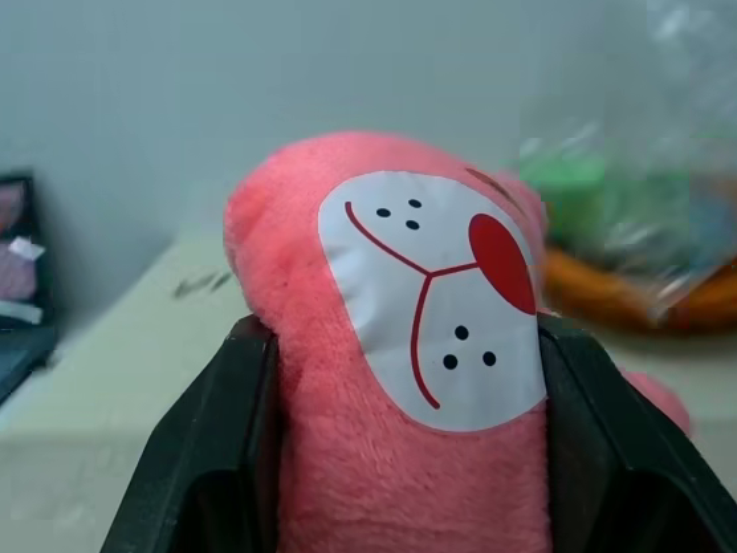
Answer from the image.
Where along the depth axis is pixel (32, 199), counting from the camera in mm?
666 mm
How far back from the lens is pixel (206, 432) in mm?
64 mm
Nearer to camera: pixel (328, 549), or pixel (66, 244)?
pixel (328, 549)
